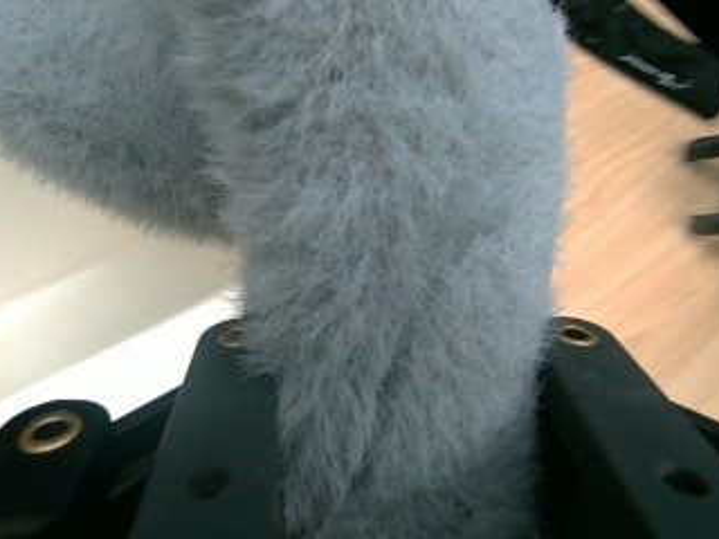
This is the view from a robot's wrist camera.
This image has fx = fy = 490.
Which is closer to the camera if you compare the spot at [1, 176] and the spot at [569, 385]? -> spot at [569, 385]
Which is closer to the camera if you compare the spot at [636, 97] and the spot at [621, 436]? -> spot at [621, 436]
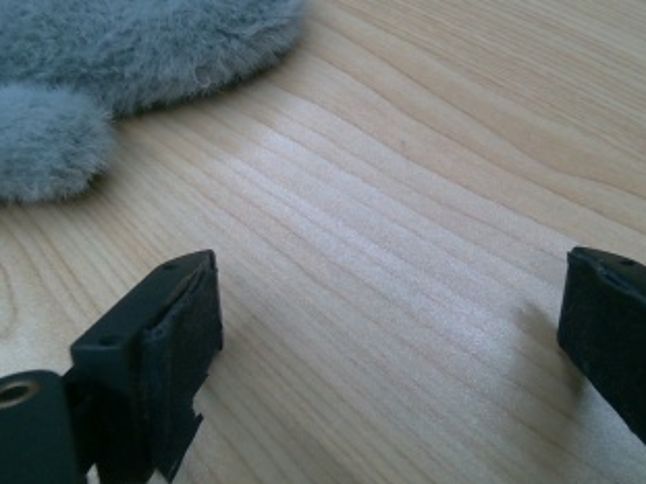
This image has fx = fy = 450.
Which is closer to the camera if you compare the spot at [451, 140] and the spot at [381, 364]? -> spot at [381, 364]
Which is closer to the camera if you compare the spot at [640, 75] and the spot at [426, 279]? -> spot at [426, 279]
